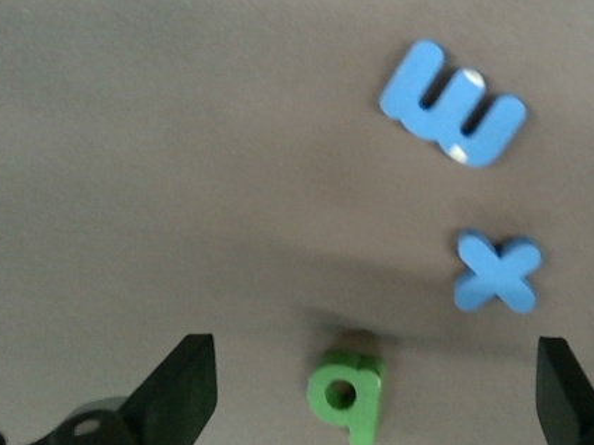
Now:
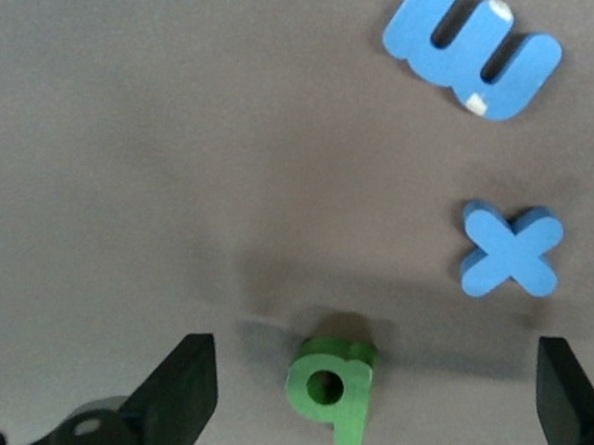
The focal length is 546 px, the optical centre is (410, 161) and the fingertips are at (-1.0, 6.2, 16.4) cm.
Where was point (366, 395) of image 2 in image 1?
[376, 401]
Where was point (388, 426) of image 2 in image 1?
[397, 428]
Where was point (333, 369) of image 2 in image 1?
[347, 379]
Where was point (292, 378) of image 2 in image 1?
[312, 387]
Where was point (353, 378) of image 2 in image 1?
[364, 386]
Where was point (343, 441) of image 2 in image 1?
[357, 443]
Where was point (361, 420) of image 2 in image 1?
[372, 423]
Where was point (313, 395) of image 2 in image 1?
[331, 401]
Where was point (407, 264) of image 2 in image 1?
[408, 285]
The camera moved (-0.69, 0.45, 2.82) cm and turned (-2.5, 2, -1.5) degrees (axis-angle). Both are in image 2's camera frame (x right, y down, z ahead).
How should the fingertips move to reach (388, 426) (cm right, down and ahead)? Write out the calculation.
Same point in image 1: (397, 428)
Lens distortion: small
With the camera's turn undone = (397, 428) rotated by (2.5, -2, 1.5) degrees = (372, 399)
Parallax in y = 399 − 426 = -27 px
Pixels from centre = 399 − 161 = 238 px
Depth = (focal length × move down − pixels from centre × move ahead) ÷ parallax = (546 × 0.45 − 238 × 2.82) ÷ (-27) = (245.7 − 671.16) ÷ (-27) = -425.46 ÷ (-27) = 15.8 cm
Right of the camera = (x − centre x) × depth ÷ focal length = (388 − 410) × 15.8 ÷ 546 = -0.6 cm
Down from the camera = (y − centre y) × depth ÷ focal length = (426 − 161) × 15.8 ÷ 546 = 7.7 cm
From the fingertips = (right, down, depth) − fingertips = (-0.6, 7.7, 15.8) − (-1.0, 6.2, 16.4) = (0.4, 1.5, -0.6) cm
Between the fingers? maybe
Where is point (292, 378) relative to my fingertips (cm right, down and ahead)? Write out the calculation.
Same point in image 1: (312, 387)
Lens distortion: small
With the camera's turn undone = (312, 387) rotated by (2.5, -2, 1.5) degrees = (288, 358)
Parallax in y = 358 − 378 = -20 px
Pixels from centre = 358 − 161 = 197 px
Depth = (focal length × move down − pixels from centre × move ahead) ÷ parallax = (546 × 0.45 − 197 × 2.82) ÷ (-20) = (245.7 − 555.54) ÷ (-20) = -309.84 ÷ (-20) = 15.5 cm
Right of the camera = (x − centre x) × depth ÷ focal length = (292 − 410) × 15.5 ÷ 546 = -3.3 cm
Down from the camera = (y − centre y) × depth ÷ focal length = (378 − 161) × 15.5 ÷ 546 = 6.2 cm
From the fingertips = (right, down, depth) − fingertips = (-3.3, 6.2, 15.5) − (-1.0, 6.2, 16.4) = (-2.3, 0.0, -0.9) cm
Between the fingers? maybe
